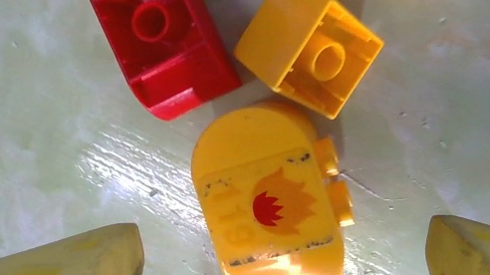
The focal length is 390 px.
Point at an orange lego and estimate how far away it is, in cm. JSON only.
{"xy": [304, 45], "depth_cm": 11.3}
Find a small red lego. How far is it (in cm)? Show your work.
Position in the image: (148, 6)
Endpoints: (113, 50), (205, 6)
Apparent size = √((205 - 113)² + (50 - 6)²) = 102 px
Actual size ≈ 3.5 cm
Distance = focal length · actual size / apparent size = 390 · 3.5 / 102 = 13.4 cm
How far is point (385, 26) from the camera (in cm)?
13.9
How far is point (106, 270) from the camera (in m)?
0.076
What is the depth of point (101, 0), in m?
0.131
